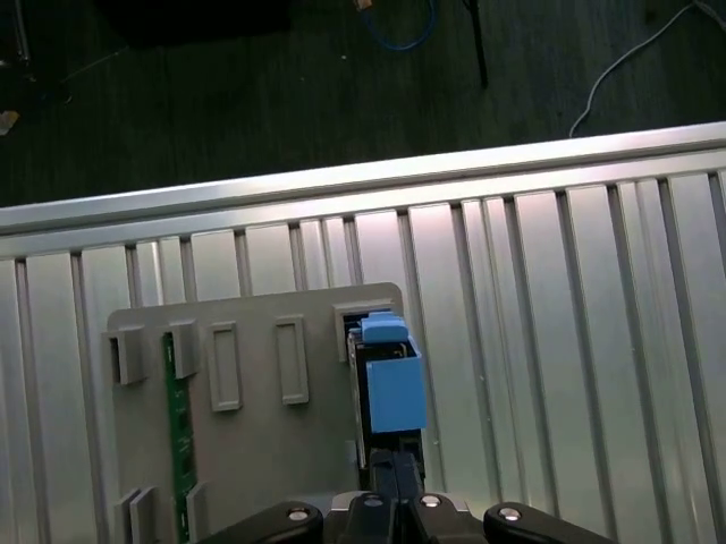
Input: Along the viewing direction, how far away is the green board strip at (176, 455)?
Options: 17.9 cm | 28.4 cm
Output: 28.4 cm
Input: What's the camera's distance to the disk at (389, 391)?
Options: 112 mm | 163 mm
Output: 163 mm
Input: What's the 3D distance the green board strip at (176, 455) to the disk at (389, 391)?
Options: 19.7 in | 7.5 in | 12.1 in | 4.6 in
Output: 7.5 in
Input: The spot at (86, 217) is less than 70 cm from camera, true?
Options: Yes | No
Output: Yes
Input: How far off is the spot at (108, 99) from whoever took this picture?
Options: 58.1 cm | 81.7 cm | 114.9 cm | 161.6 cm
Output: 114.9 cm
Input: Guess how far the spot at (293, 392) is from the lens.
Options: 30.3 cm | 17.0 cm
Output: 30.3 cm
